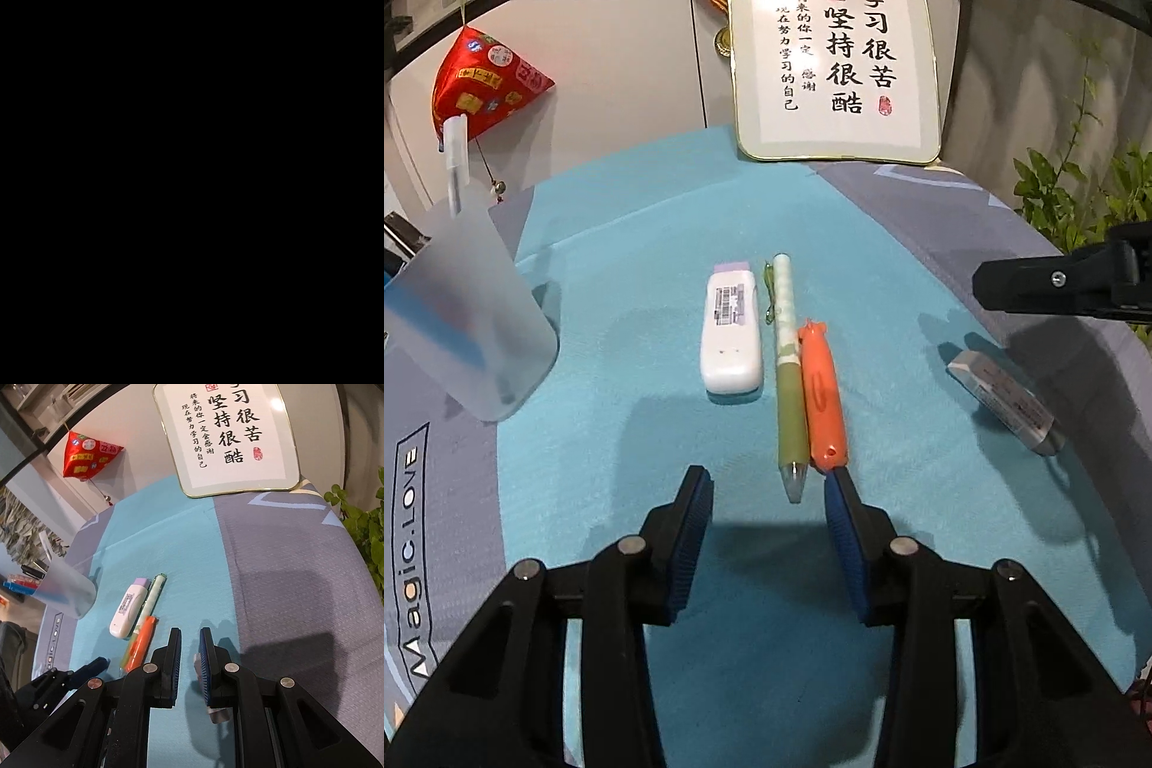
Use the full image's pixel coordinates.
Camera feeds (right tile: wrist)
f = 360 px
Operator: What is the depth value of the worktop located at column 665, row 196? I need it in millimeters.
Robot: 249 mm
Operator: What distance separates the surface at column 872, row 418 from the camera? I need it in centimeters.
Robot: 13.9 cm
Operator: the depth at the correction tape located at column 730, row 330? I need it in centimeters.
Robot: 14.3 cm
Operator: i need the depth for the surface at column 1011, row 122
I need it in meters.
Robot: 0.477 m
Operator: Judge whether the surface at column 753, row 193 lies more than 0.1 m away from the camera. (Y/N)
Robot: Y
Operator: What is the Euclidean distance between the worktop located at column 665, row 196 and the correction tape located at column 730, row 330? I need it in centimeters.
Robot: 17.7 cm
